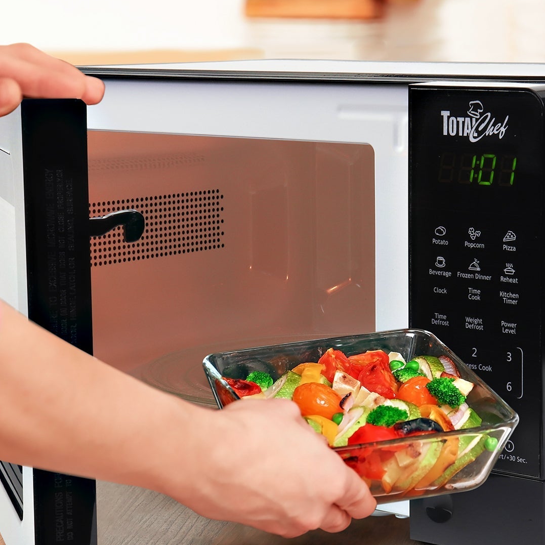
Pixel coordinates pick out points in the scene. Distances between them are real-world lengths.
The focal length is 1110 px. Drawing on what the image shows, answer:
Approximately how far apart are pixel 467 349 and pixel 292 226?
1.69 ft

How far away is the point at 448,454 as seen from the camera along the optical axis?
596 mm

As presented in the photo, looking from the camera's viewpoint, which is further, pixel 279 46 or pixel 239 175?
pixel 279 46

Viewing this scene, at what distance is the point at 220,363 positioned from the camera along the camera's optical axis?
2.23ft

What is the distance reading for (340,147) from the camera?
3.86 feet

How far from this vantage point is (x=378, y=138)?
730 millimetres

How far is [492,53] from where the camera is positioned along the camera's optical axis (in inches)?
105

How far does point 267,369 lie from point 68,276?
0.14 metres

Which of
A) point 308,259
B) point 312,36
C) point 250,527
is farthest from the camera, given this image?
point 312,36

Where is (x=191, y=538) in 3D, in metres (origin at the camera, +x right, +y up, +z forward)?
(-0.06, -0.19, 0.78)

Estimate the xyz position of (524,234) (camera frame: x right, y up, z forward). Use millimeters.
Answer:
(154, 23, 665)

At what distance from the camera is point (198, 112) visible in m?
0.84

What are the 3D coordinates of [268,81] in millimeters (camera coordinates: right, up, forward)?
(-3, 135, 787)

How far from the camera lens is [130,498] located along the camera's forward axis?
2.82ft

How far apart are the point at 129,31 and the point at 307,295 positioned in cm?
187

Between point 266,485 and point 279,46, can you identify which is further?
point 279,46

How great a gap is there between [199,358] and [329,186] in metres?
0.27

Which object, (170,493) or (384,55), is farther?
(384,55)

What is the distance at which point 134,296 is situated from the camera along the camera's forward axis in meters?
1.05

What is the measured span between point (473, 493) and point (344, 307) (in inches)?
19.9

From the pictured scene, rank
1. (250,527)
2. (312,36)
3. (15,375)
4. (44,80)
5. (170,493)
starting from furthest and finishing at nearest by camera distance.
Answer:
(312,36)
(250,527)
(44,80)
(170,493)
(15,375)

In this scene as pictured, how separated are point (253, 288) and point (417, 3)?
68.0 inches

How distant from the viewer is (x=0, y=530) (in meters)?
0.79
